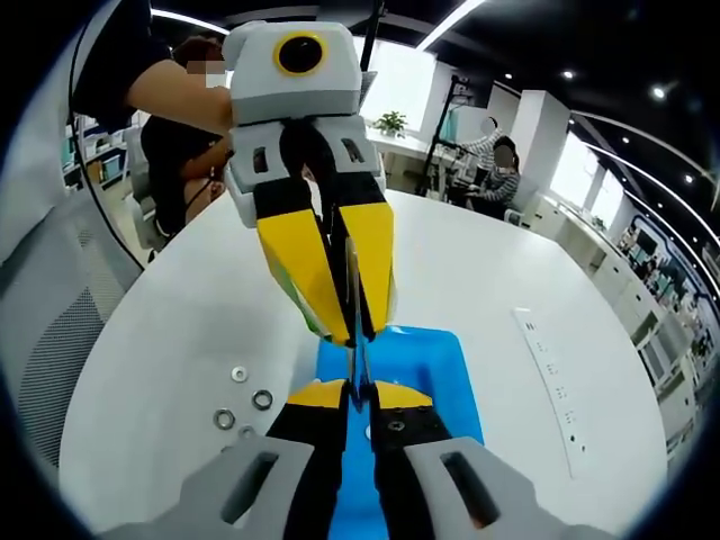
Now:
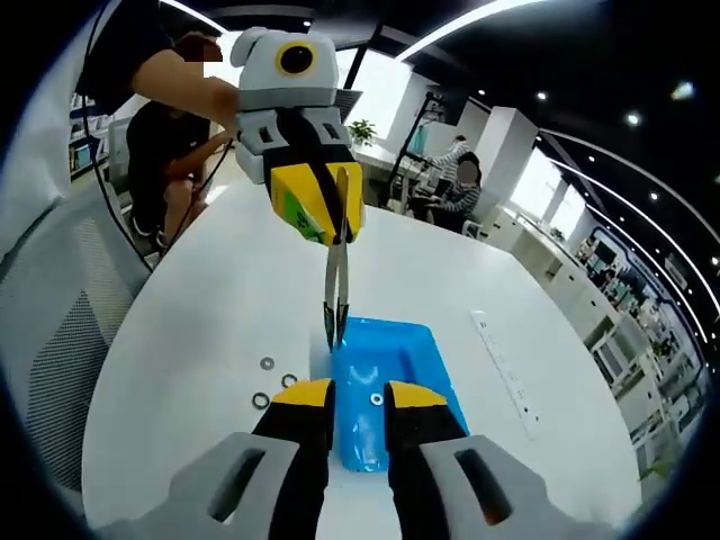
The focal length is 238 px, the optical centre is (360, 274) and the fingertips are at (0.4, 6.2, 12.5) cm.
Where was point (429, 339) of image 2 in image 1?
[456, 349]
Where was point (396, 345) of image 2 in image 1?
[417, 358]
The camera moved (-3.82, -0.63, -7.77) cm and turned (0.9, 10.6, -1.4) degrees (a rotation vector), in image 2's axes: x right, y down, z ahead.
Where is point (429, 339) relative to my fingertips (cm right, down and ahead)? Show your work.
In image 1: (456, 349)
Lens distortion: too large to triangulate
Depth by eye ~ 28.0 cm
Right of the camera ~ 8.5 cm
Down from the camera ~ 8.0 cm
From the fingertips = (right, down, depth) - fingertips = (8.5, 8.0, 28.0) - (0.4, 6.2, 12.5) = (8.1, 1.8, 15.5) cm
Between the fingers? no
